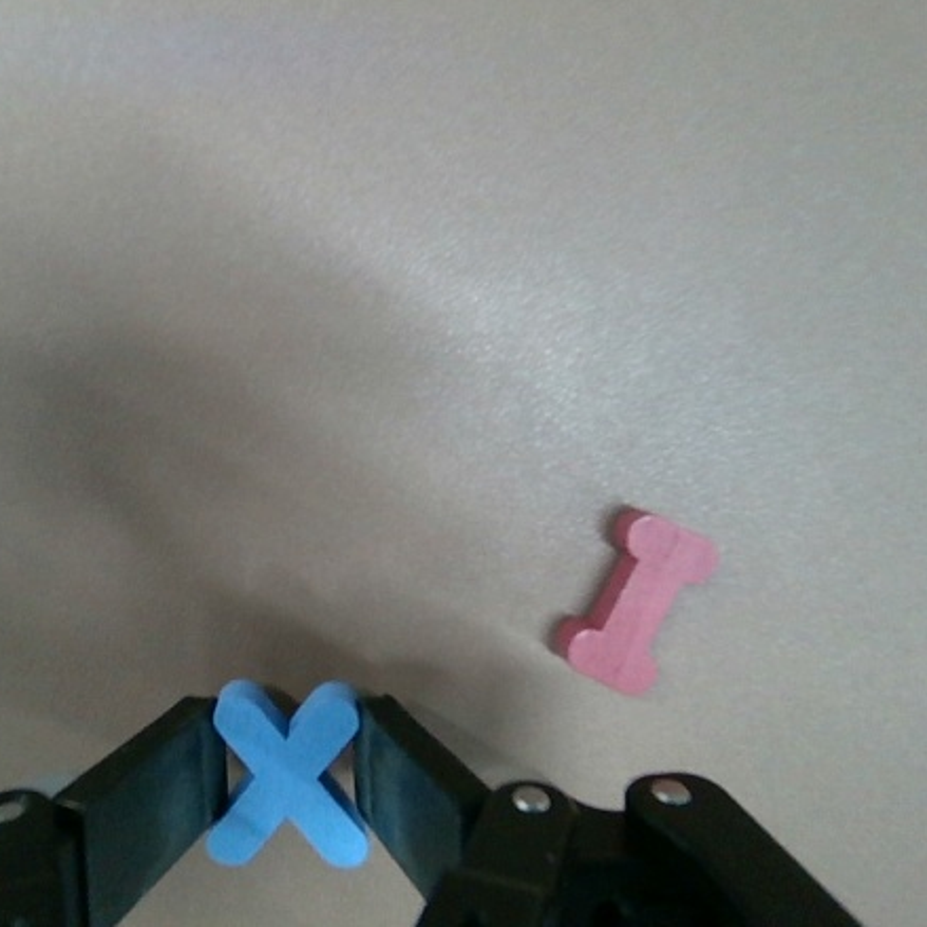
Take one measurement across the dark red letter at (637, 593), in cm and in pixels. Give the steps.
Physical span ~ 3.2 cm
Edges: (592, 679), (674, 524)
Apparent span = sqrt((674 - 592)**2 + (679 - 524)**2) = 175 px
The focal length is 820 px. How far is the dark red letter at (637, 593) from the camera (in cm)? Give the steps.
Distance from the camera = focal length * physical span / apparent span = 820 * 3.2 / 175 = 15.0 cm
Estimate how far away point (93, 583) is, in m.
0.153
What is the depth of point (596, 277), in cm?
14.9
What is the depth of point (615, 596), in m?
0.149
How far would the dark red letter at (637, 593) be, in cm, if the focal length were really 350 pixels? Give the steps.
Distance from the camera = focal length * physical span / apparent span = 350 * 3.2 / 175 = 6.4 cm
